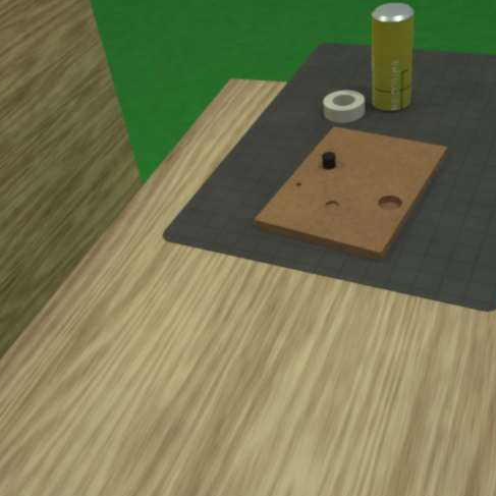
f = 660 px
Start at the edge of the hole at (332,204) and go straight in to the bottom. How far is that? approximately 0.004 m
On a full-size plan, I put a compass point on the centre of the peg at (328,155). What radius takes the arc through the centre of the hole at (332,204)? approximately 0.080 m
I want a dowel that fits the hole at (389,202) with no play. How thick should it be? approximately 0.028 m
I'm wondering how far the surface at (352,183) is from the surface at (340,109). approximately 0.167 m
